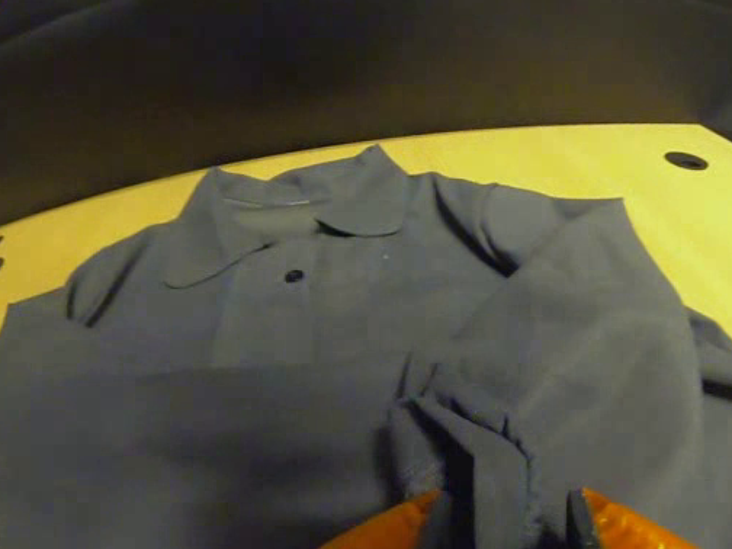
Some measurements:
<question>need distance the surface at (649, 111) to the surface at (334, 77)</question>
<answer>396 mm.</answer>
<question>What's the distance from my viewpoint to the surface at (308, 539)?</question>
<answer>150 mm.</answer>
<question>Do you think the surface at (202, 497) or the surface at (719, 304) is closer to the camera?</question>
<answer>The surface at (202, 497).</answer>
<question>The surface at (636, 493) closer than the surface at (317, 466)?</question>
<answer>Yes.</answer>
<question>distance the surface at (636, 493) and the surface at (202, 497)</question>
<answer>181 mm.</answer>
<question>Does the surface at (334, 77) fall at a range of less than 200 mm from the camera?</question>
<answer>No.</answer>
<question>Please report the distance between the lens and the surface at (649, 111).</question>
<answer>484 mm.</answer>
